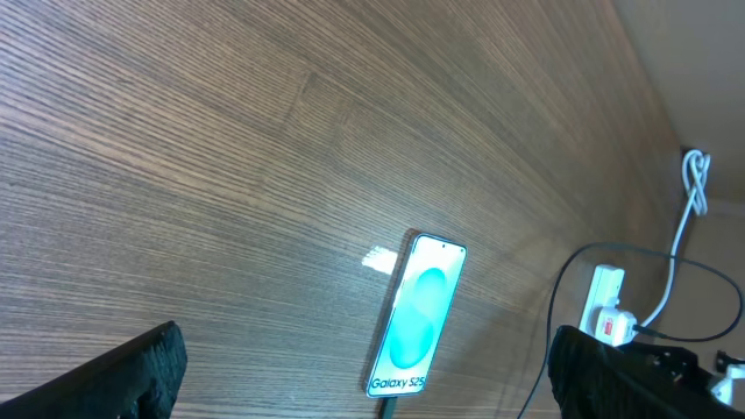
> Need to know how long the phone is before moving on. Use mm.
147
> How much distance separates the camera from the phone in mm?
331
